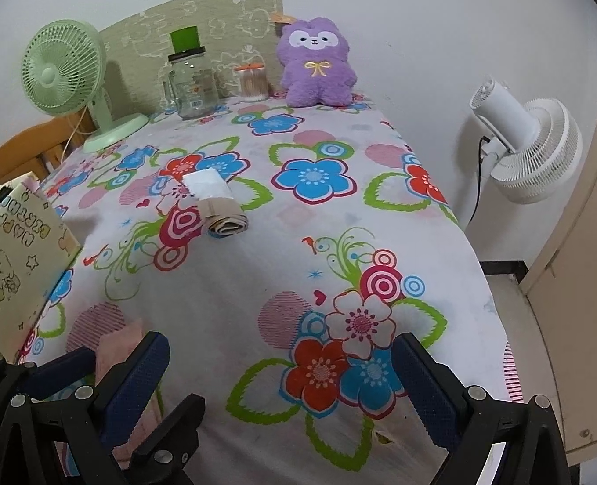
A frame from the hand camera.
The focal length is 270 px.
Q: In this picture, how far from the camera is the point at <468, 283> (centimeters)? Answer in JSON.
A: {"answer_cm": 16.1}
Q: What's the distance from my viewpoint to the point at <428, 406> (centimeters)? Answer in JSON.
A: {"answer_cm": 7.3}
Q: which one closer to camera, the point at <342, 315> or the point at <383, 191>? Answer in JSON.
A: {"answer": "point at <342, 315>"}
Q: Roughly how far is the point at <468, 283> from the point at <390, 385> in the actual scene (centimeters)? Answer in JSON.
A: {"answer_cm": 9.4}
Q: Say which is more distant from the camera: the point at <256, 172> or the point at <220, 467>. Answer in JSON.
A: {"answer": "point at <256, 172>"}
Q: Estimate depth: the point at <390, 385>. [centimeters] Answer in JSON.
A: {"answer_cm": 12.0}
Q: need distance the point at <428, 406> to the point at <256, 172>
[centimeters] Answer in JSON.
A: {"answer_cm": 25.5}
